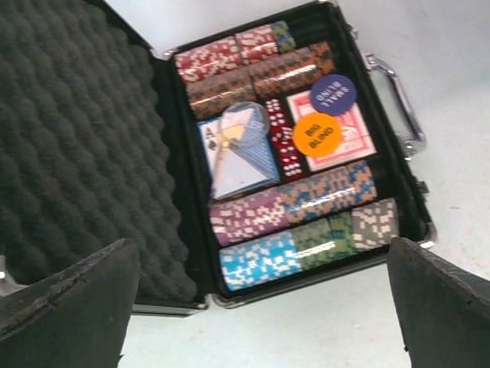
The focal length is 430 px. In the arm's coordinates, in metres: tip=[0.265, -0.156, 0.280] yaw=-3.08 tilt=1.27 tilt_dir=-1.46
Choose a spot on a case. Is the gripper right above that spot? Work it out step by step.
Case: pixel (181, 171)
Where the gripper would land: (313, 326)
Offset right in the picture ≈ -0.122 m
Offset up in the picture ≈ 0.147 m
Picture right, in the arm's axes = (cos(yaw), sin(yaw)) = (cos(-3.08), sin(-3.08)) = (-0.998, -0.062)
Picture up, in the arm's axes = (-sin(yaw), cos(yaw)) = (0.062, -0.998)
Move = offset right * picture right + offset up * picture up = -0.122 * (-0.998, -0.062) + 0.147 * (0.062, -0.998) = (0.131, -0.139) m
Target = tip + move = (0.265, -0.156) + (0.131, -0.139) = (0.396, -0.295) m
Length of the move = sqrt(0.131^2 + (-0.139)^2) = 0.191 m
Lined up (within 0.02 m)? 0.191 >= 0.02, so no
